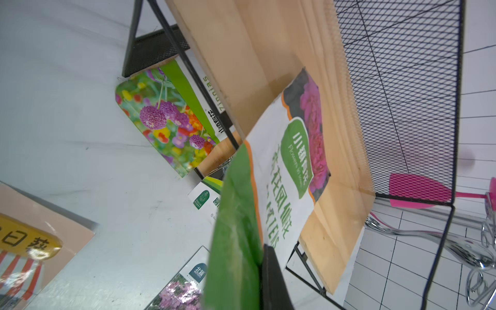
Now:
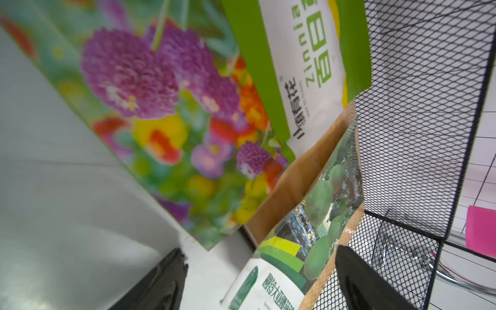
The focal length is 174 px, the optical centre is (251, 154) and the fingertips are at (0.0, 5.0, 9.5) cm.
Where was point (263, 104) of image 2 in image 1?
[199, 120]
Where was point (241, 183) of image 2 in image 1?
[192, 150]
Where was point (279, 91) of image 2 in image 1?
[205, 114]
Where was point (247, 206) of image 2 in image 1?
[197, 160]
